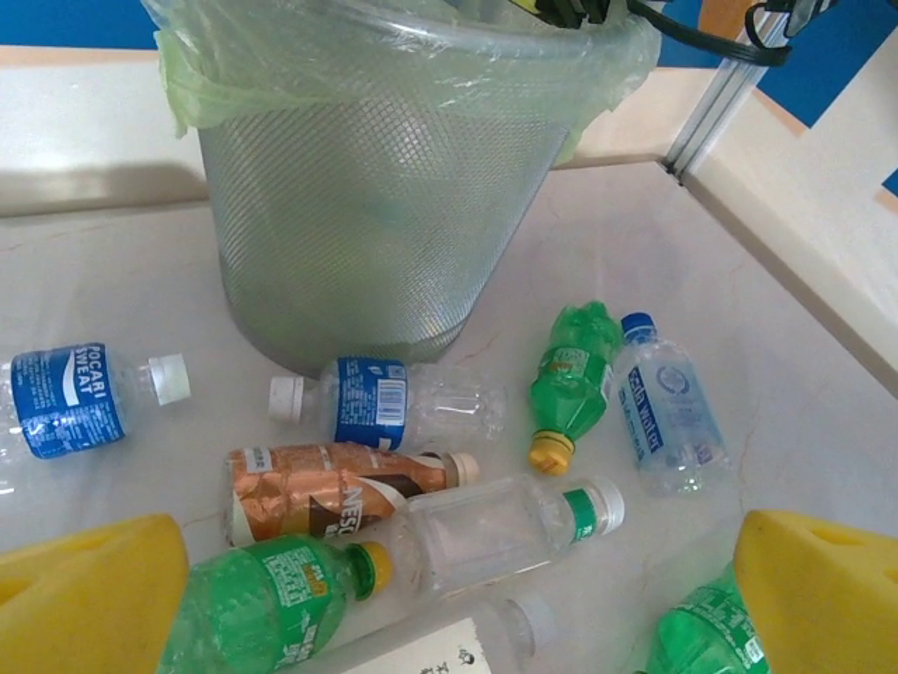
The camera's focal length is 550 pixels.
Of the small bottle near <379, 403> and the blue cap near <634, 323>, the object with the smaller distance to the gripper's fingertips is the small bottle.
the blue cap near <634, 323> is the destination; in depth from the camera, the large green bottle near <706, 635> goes farther
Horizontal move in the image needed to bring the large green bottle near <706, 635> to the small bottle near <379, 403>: left.
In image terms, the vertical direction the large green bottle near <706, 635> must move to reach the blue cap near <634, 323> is up.
